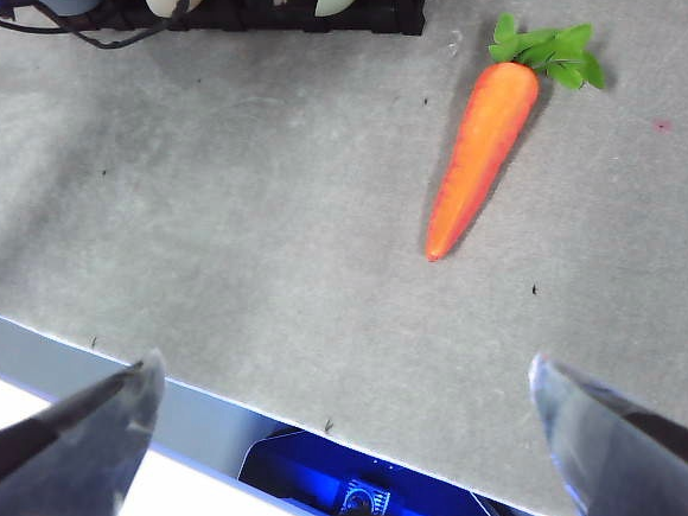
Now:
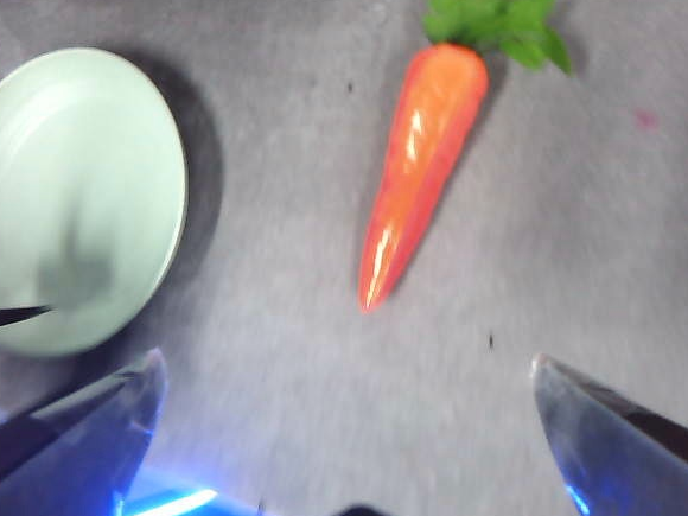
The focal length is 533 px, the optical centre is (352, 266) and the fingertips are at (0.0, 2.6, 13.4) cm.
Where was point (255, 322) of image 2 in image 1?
[334, 275]
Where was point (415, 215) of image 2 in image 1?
[477, 187]
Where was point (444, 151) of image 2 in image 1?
[502, 140]
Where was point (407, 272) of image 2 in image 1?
[466, 235]
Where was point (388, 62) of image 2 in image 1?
[457, 83]
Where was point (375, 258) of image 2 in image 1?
[441, 220]
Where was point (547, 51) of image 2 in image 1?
[585, 75]
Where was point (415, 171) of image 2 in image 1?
[479, 152]
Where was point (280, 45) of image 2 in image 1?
[371, 71]
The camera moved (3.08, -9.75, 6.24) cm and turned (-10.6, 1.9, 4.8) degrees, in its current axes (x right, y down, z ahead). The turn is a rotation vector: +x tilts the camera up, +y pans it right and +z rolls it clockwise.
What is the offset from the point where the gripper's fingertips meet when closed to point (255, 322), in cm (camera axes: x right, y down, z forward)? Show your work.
Same point in image 1: (334, 275)
Lens distortion: small
Without the rotation = (334, 275) rotated by (10.6, -1.9, -4.8) degrees = (313, 178)
Parallax in y = 178 - 322 = -144 px
Pixels from centre = 178 - 266 = -88 px
Depth = (focal length * move down - pixels from centre * move ahead) / parallax = (533 * (-9.75) - (-88) * 6.24) / (-144) = (-5196.75 - (-549.12)) / (-144) = -4647.63 / (-144) = 32.3 cm
Right of the camera = (x - centre x) * depth / focal length = (255 - 352) * 32.3 / 533 = -5.9 cm
Down from the camera = (y - centre y) * depth / focal length = (322 - 266) * 32.3 / 533 = 3.4 cm
Offset = (right, down, depth) - fingertips = (-5.9, 3.4, 32.3) - (0.0, 2.6, 13.4) = (-5.9, 0.8, 18.9) cm
Would the fingertips close on that exact spot? no
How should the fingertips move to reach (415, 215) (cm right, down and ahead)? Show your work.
Same point in image 1: (477, 187)
Lens distortion: small
Without the rotation = (477, 187) rotated by (10.6, -1.9, -4.8) degrees = (452, 73)
Parallax in y = 73 - 215 = -142 px
Pixels from centre = 73 - 266 = -193 px
Depth = (focal length * move down - pixels from centre * move ahead) / parallax = (533 * (-9.75) - (-193) * 6.24) / (-142) = (-5196.75 - (-1204.32)) / (-142) = -3992.43 / (-142) = 28.1 cm
Right of the camera = (x - centre x) * depth / focal length = (415 - 352) * 28.1 / 533 = 3.3 cm
Down from the camera = (y - centre y) * depth / focal length = (215 - 266) * 28.1 / 533 = -2.7 cm
Offset = (right, down, depth) - fingertips = (3.3, -2.7, 28.1) - (0.0, 2.6, 13.4) = (3.3, -5.3, 14.7) cm
Would the fingertips close on that exact spot? no
